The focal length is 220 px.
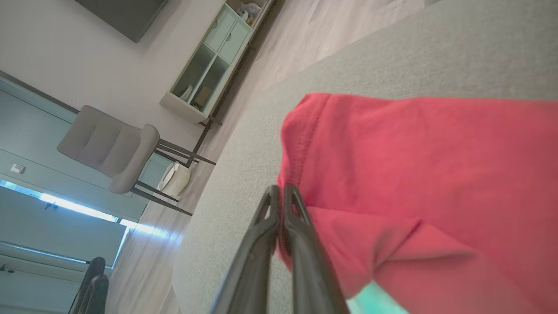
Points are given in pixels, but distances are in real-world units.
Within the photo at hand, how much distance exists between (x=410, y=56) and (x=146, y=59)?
7.438 ft

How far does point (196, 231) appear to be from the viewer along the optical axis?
0.405 meters

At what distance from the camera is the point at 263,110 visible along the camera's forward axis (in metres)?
0.410

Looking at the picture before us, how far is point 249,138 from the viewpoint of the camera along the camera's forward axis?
398 mm

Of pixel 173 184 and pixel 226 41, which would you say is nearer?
pixel 173 184

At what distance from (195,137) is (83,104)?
2.921 ft

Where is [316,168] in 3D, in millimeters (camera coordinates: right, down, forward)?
(21, -3, 121)

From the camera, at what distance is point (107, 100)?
67.39 inches

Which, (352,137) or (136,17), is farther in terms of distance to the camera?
(136,17)

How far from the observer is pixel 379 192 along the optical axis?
0.374ft

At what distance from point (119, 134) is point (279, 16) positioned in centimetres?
185.8

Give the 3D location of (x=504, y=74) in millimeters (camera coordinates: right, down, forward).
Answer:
(136, -60, 122)

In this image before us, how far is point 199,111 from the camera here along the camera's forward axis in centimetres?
187.1

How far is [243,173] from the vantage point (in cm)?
34.1

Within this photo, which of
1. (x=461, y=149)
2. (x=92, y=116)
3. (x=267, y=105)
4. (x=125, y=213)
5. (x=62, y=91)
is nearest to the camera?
(x=461, y=149)

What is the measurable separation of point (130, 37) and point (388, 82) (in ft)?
7.386

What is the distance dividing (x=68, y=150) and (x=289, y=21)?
6.303 feet

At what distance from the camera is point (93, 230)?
2.418m

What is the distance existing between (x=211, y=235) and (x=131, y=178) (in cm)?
120.4

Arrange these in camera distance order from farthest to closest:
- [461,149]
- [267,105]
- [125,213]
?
1. [125,213]
2. [267,105]
3. [461,149]

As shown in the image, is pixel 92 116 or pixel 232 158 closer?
pixel 232 158

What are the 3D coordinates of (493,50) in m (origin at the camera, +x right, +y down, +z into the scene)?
(0.142, -0.082, 0.134)
